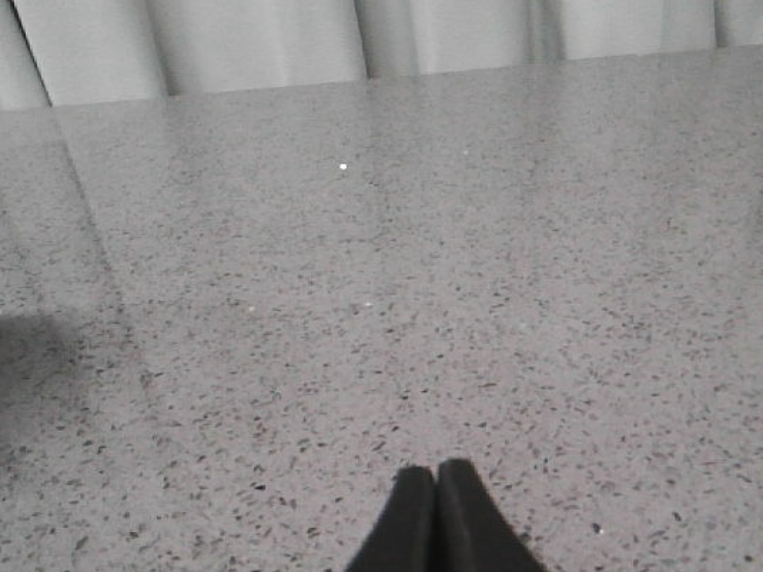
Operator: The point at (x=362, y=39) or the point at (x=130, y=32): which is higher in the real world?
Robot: the point at (x=130, y=32)
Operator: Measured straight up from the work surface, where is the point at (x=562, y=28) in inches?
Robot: 0.8 inches
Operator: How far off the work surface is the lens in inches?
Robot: 5.5 inches
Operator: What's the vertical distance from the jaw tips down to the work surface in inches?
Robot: 2.0 inches
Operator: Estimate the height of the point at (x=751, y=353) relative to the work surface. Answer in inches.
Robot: 0.0 inches
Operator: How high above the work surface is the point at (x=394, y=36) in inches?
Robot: 1.0 inches
